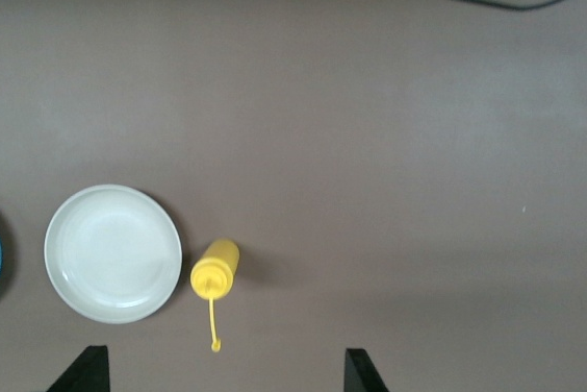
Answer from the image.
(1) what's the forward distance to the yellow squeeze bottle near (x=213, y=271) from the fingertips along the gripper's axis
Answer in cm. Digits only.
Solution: 27.4
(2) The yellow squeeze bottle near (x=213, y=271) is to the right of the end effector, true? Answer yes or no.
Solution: no
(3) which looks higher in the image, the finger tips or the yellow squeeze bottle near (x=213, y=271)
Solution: the yellow squeeze bottle near (x=213, y=271)
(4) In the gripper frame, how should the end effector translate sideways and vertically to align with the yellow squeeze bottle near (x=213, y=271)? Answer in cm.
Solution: left: 3.3, then down: 3.9
